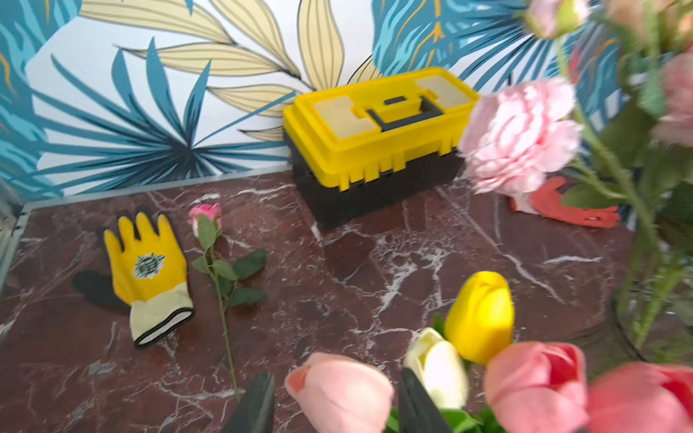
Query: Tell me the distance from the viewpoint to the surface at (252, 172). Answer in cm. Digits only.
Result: 65.7
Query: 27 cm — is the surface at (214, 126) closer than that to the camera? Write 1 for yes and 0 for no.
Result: 0
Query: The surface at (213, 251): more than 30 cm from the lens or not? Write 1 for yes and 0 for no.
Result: 1
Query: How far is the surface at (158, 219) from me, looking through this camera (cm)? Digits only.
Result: 51.9
